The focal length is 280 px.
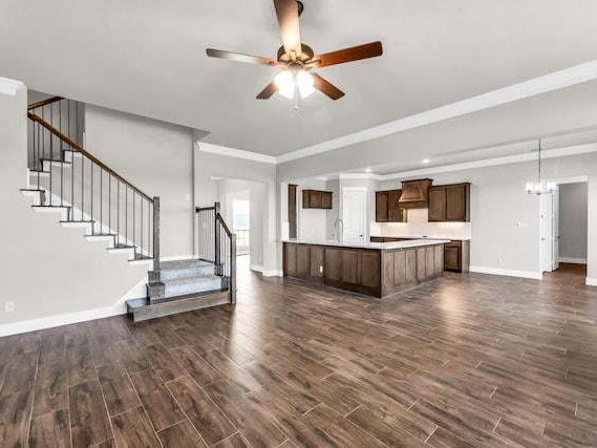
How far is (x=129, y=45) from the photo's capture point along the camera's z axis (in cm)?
273

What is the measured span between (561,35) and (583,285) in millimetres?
5687

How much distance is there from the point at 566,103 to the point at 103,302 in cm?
630

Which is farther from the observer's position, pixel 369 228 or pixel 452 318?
pixel 369 228

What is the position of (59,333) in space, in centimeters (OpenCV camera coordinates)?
(-290, 133, 350)

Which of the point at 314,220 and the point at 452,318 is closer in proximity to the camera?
the point at 452,318

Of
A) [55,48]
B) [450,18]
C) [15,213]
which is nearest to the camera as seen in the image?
[450,18]

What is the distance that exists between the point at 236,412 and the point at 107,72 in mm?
3696

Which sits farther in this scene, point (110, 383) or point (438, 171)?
point (438, 171)

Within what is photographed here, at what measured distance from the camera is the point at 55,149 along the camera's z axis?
5.11 metres

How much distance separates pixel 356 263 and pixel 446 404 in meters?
3.37

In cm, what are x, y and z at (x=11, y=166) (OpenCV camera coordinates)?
(-347, -70, 350)

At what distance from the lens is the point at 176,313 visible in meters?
4.25

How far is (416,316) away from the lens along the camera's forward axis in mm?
4023

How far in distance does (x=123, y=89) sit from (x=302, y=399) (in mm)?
4042

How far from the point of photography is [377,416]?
6.50ft

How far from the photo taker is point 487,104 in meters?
3.58

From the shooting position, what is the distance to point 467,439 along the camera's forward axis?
1.75 m

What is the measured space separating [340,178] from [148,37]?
6883mm

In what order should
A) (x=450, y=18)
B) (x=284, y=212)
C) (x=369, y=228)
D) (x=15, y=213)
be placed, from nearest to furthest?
1. (x=450, y=18)
2. (x=15, y=213)
3. (x=284, y=212)
4. (x=369, y=228)

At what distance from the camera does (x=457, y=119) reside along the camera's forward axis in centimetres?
385

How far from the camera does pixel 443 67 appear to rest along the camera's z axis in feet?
9.73

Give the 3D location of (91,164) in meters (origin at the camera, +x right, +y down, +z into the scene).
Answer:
(-3.39, -0.98, 4.73)
